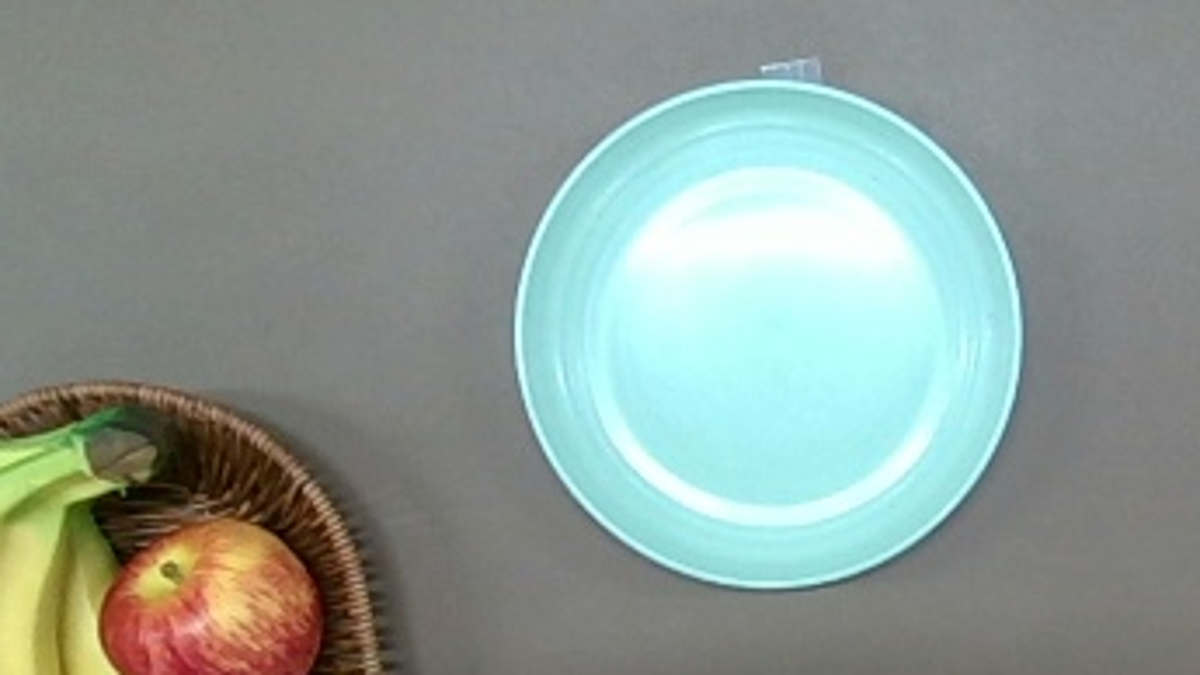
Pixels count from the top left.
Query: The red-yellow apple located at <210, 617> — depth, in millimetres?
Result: ~497 millimetres
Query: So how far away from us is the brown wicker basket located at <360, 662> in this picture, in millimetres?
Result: ~544 millimetres
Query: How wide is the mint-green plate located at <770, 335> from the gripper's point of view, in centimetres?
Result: ~19.8 centimetres
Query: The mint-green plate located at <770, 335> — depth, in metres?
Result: ~0.545 metres
